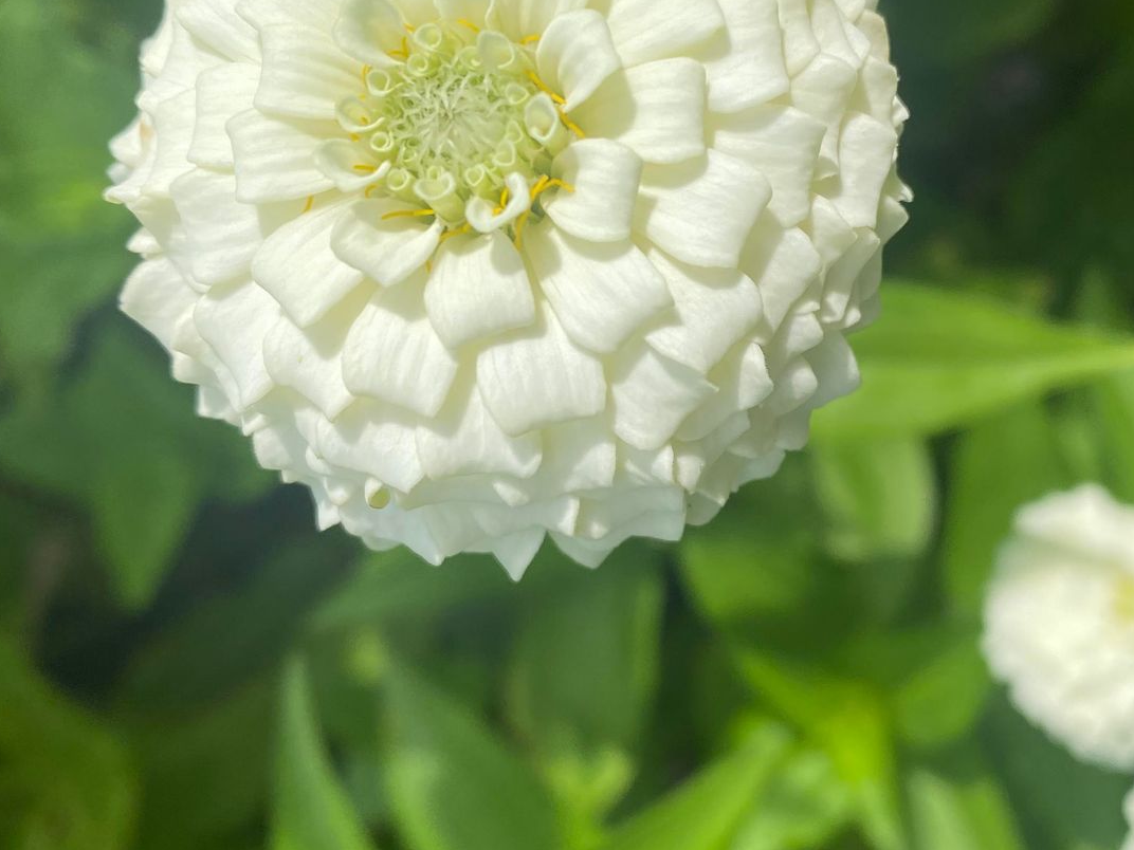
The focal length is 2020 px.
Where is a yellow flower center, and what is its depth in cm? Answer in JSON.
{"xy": [458, 125], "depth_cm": 16.1}
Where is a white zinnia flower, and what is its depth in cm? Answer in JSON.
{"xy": [515, 169], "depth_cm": 16.2}
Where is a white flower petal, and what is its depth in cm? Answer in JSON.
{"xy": [397, 353], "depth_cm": 15.0}
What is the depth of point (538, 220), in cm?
16.0
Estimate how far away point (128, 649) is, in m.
0.296
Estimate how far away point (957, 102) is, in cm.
28.2
